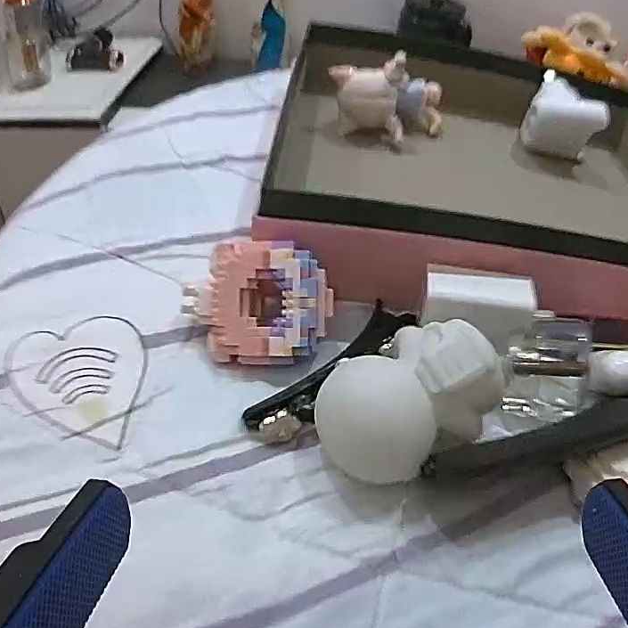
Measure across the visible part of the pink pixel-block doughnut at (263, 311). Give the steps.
Real size: about 5.1 cm
Edges: (264, 241), (264, 365)
Apparent size = 365 - 241 = 124 px
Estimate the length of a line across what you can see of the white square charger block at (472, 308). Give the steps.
Real size: about 5.0 cm
Edges: (423, 301), (534, 318)
Apparent size = sqrt((534 - 423)^2 + (318 - 301)^2) = 112 px
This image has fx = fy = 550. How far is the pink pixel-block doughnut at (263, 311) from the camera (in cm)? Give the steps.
Depth = focal length * real size / apparent size = 550 * 5.1 / 124 = 22.6 cm
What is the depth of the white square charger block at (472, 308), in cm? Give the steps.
Depth = focal length * real size / apparent size = 550 * 5.0 / 112 = 24.6 cm
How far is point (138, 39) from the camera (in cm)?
108.6
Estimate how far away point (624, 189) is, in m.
0.382
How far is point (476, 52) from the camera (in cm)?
38.3
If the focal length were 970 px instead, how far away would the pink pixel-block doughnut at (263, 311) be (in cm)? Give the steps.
Depth = focal length * real size / apparent size = 970 * 5.1 / 124 = 39.9 cm
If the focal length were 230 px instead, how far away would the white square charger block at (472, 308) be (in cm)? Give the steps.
Depth = focal length * real size / apparent size = 230 * 5.0 / 112 = 10.3 cm
